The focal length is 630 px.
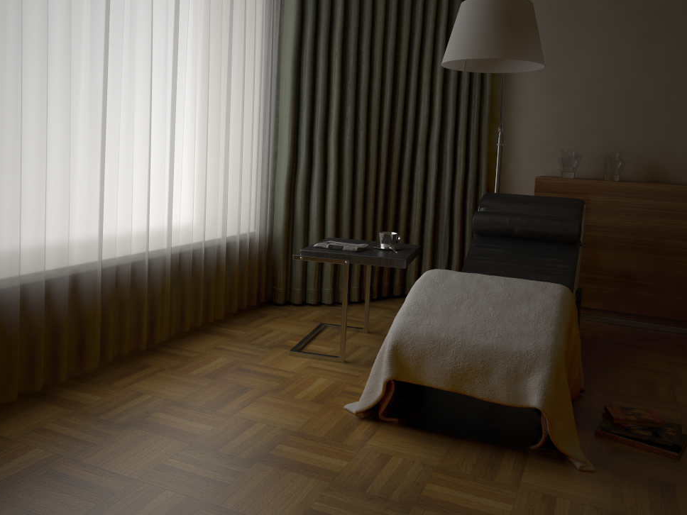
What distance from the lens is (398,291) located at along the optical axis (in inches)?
173

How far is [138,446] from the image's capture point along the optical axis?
2.13m

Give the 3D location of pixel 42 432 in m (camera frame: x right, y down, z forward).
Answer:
(-1.02, 0.59, 2.19)

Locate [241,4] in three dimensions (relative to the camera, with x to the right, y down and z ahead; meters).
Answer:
(-0.56, -1.40, 3.37)

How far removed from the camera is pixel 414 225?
4.33 metres

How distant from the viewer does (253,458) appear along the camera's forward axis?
2.09 m

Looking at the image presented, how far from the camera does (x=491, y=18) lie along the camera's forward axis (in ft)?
8.28

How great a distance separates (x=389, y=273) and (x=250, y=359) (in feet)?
5.15

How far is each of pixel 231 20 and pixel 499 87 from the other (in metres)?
2.12

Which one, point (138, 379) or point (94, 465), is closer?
point (94, 465)

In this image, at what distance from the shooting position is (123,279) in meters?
2.80

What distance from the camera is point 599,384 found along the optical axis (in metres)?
2.93

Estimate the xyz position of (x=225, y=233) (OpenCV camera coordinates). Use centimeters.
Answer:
(-65, -13, 346)

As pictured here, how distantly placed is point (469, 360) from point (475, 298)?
31 cm

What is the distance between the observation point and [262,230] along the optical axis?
3.87 m

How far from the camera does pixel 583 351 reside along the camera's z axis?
341 centimetres

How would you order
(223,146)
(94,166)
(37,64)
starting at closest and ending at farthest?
(37,64)
(94,166)
(223,146)

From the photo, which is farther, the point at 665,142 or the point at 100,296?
the point at 665,142

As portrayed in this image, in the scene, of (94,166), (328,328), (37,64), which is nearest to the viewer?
(37,64)

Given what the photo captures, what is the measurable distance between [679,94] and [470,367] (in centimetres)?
293

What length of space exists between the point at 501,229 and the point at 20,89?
2.42m

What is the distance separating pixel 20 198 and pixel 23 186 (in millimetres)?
75

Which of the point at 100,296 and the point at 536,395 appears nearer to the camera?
the point at 536,395
